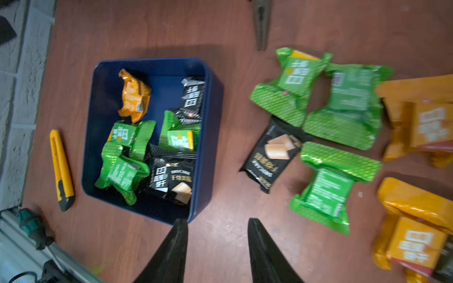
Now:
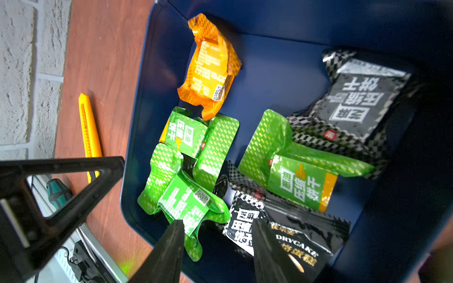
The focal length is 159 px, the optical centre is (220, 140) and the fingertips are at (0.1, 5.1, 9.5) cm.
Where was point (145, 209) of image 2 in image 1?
[100, 186]
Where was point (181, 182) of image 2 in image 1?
[120, 160]
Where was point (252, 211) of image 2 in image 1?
[163, 167]
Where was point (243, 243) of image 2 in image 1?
[160, 187]
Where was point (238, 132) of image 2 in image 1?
[155, 127]
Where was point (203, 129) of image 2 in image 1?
[134, 129]
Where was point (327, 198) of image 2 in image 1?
[191, 144]
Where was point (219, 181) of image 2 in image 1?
[146, 157]
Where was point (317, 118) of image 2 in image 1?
[182, 108]
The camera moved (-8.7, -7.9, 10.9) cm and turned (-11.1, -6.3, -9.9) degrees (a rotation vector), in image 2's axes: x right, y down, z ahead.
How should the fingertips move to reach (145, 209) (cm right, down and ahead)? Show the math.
Same point in image 1: (100, 186)
Lens distortion: small
Without the rotation = (100, 186) rotated by (11.1, 6.3, 9.9) degrees = (125, 134)
Parallax in y = 134 - 209 = -75 px
Pixels from centre = 134 - 140 = -6 px
Depth = (focal length × move down - pixels from centre × move ahead) / parallax = (159 × (-7.9) - (-6) × 10.9) / (-75) = (-1256.1 - (-65.4)) / (-75) = -1190.7 / (-75) = 15.9 cm
Right of the camera ≈ -7.5 cm
Down from the camera ≈ 6.5 cm
Offset = (right, down, depth) - fingertips = (-7.5, 6.5, 15.9) - (0.1, 5.1, 9.5) = (-7.6, 1.4, 6.4) cm
Between the fingers? no
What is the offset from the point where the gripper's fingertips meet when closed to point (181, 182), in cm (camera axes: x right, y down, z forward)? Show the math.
Same point in image 1: (120, 160)
Lens distortion: small
Without the rotation = (120, 160) rotated by (11.1, 6.3, 9.9) degrees = (143, 114)
Parallax in y = 114 - 182 = -68 px
Pixels from centre = 114 - 140 = -26 px
Depth = (focal length × move down - pixels from centre × move ahead) / parallax = (159 × (-7.9) - (-26) × 10.9) / (-68) = (-1256.1 - (-283.4)) / (-68) = -972.7 / (-68) = 14.3 cm
Right of the camera ≈ -3.6 cm
Down from the camera ≈ 3.5 cm
Offset = (right, down, depth) - fingertips = (-3.6, 3.5, 14.3) - (0.1, 5.1, 9.5) = (-3.7, -1.6, 4.8) cm
Between the fingers? no
